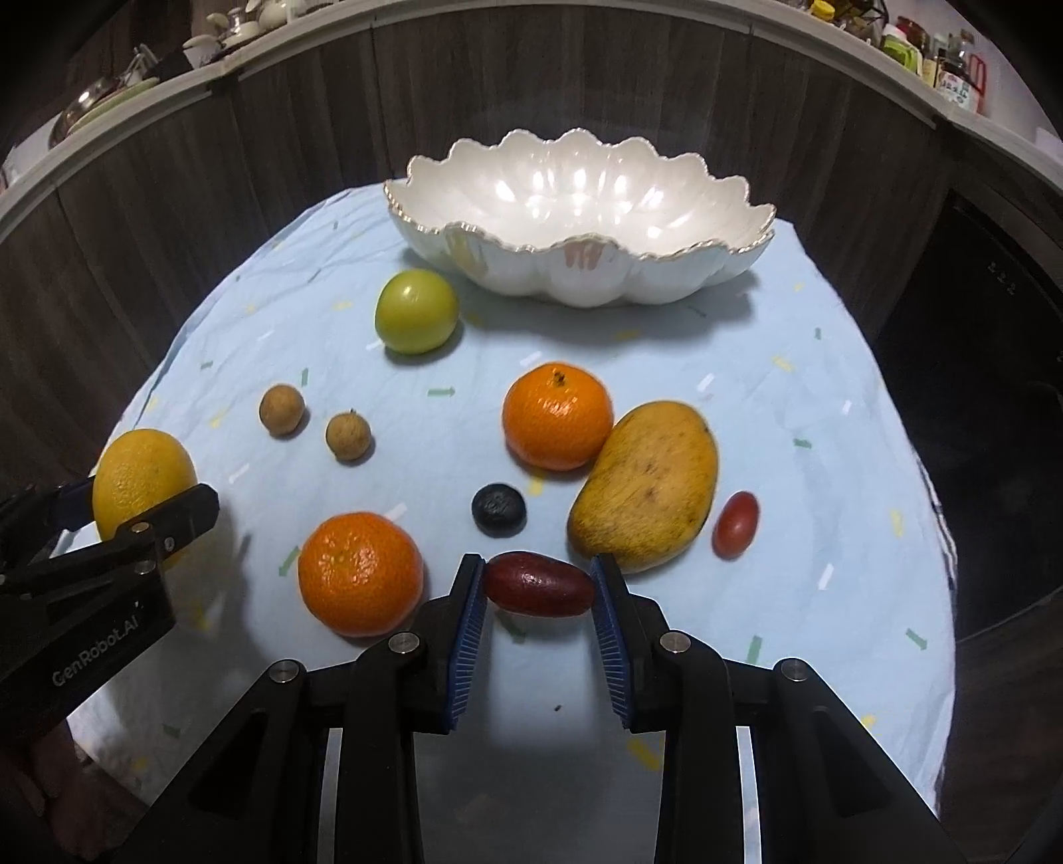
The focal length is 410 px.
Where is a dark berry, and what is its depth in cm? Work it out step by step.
Position in the image: (499, 508)
Edges: (471, 510), (526, 510)
Apparent span = 526 − 471 = 55 px
Physical span ≈ 2.1 cm
Distance = focal length × physical span ÷ apparent span = 410 × 2.1 ÷ 55 = 15.7 cm
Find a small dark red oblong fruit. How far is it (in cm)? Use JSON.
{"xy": [538, 585], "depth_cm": 10.6}
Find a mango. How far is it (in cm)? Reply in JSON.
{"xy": [644, 486], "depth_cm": 13.8}
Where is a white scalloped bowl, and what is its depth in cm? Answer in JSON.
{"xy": [578, 263], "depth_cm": 17.9}
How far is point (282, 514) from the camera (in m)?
0.161
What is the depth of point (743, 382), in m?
0.208
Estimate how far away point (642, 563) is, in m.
0.135
